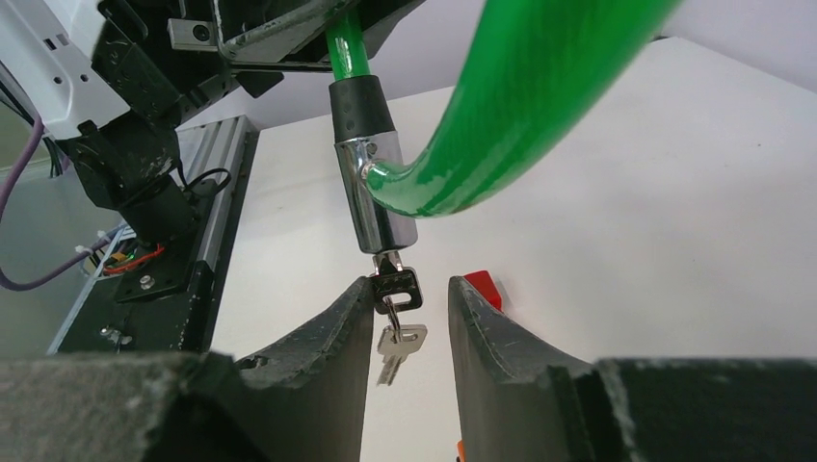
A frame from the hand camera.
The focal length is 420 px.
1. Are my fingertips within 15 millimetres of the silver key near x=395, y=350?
No
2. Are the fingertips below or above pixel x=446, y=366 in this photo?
Above
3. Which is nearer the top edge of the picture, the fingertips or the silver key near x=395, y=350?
The fingertips
